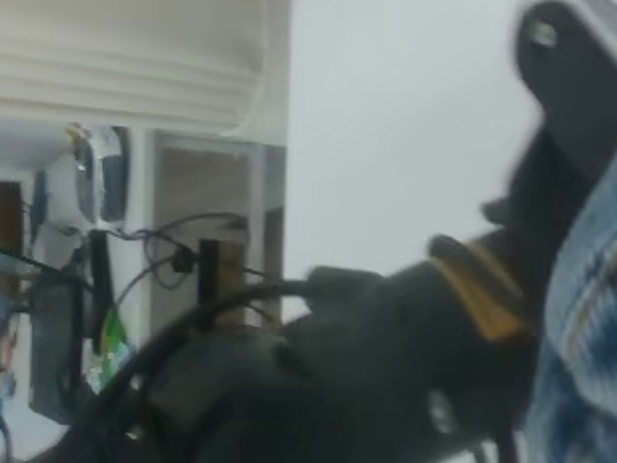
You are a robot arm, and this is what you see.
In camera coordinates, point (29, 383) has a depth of two hundred thirty-seven centimetres.
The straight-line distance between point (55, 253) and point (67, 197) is fourteen centimetres.
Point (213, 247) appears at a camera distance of one hundred eighty-five centimetres.
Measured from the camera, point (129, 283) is one hundred seventy-five centimetres away.
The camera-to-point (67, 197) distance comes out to two hundred fourteen centimetres.
